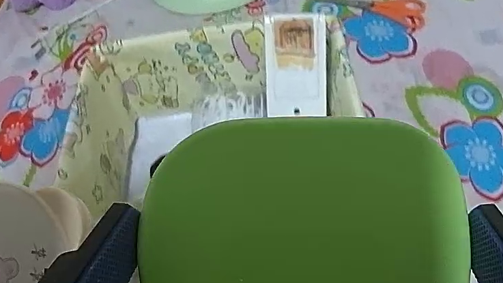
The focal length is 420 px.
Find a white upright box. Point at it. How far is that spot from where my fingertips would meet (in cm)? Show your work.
Where the fingertips would meet: at (308, 209), depth ≈ 12.9 cm
White upright box: at (298, 67), depth ≈ 29.7 cm
Ahead = object depth - fingertip depth = 29.7 - 12.9 = 16.8 cm
Right of the fingertips ≈ -0.5 cm
Down from the fingertips ≈ -5.5 cm
Total distance = √(ahead² + right² + down²) = √(16.8² + (-0.5)² + (-5.5)²) = 17.7 cm
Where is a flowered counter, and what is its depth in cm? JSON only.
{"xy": [499, 63], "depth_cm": 40.8}
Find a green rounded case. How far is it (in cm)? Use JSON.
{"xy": [305, 247], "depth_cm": 10.1}
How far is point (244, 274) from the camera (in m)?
0.10
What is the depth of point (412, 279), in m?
0.10
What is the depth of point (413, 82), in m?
0.39
